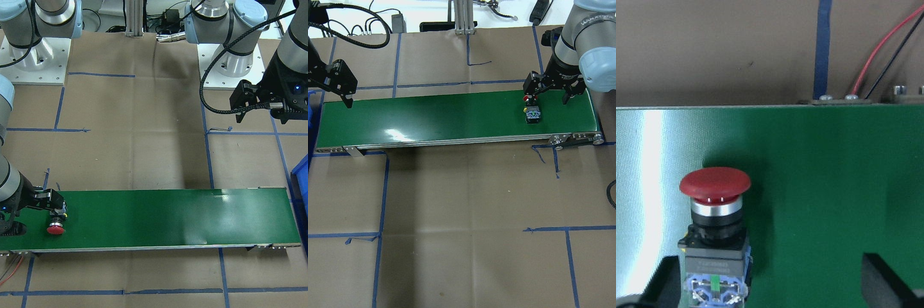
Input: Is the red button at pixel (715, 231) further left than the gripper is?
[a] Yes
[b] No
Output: a
